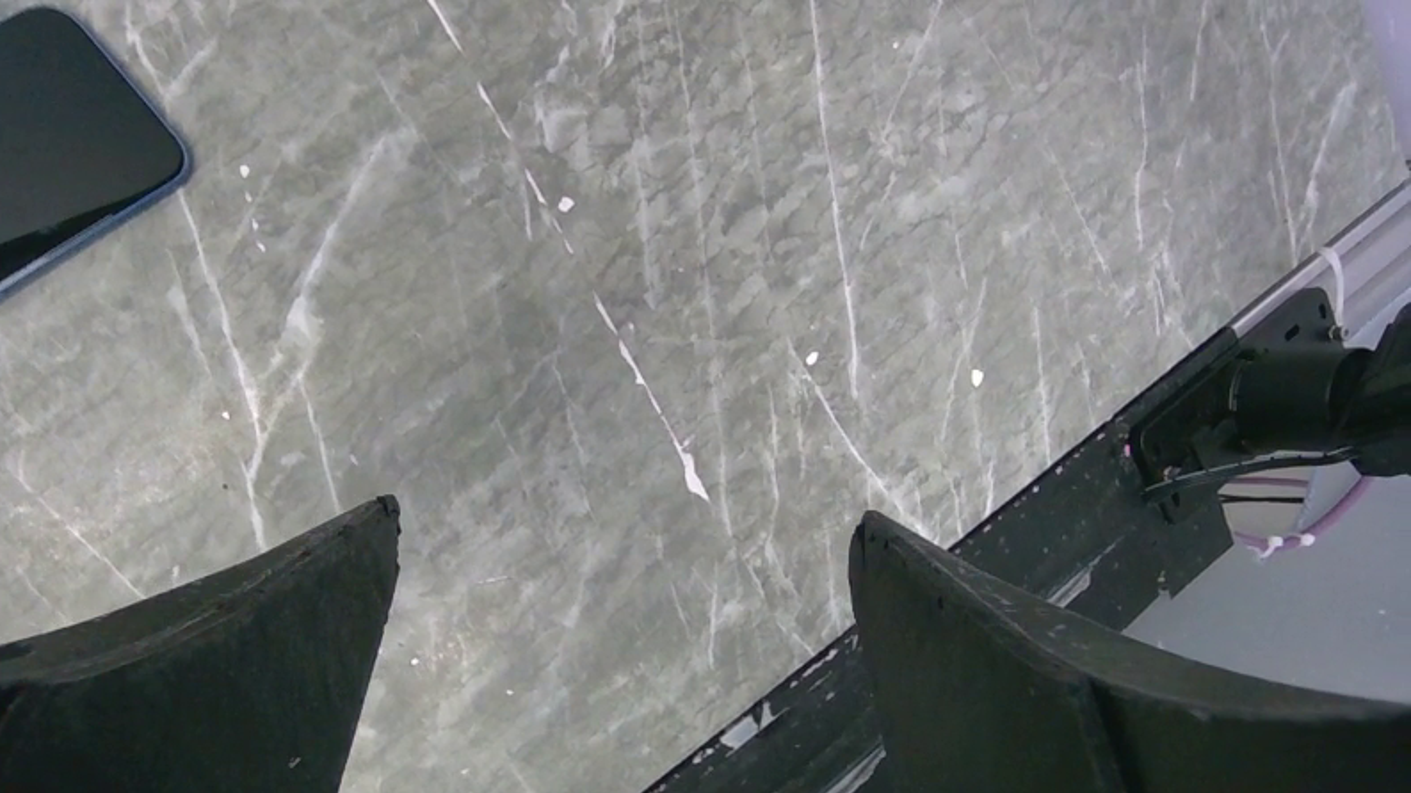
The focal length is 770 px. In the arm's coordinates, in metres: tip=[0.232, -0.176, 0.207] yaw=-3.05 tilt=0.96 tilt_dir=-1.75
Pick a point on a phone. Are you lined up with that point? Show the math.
Phone: pixel (45, 152)
Going straight down, the gripper lands at: (479, 478)
Gap right in the picture ≈ -0.155 m
Gap up in the picture ≈ 0.116 m
Picture right, in the arm's axes = (cos(yaw), sin(yaw)) = (cos(-3.05), sin(-3.05)) = (-0.996, -0.091)
Picture up, in the arm's axes = (-sin(yaw), cos(yaw)) = (0.091, -0.996)
Move = gap right × picture right + gap up × picture up = -0.155 × (-0.996, -0.091) + 0.116 × (0.091, -0.996) = (0.165, -0.101) m
Target = tip + move = (0.232, -0.176) + (0.165, -0.101) = (0.397, -0.277) m
Length of the move = √(0.165² + (-0.101)²) = 0.193 m
Lined up (within 0.02 m)? 0.193 ≥ 0.02, so no
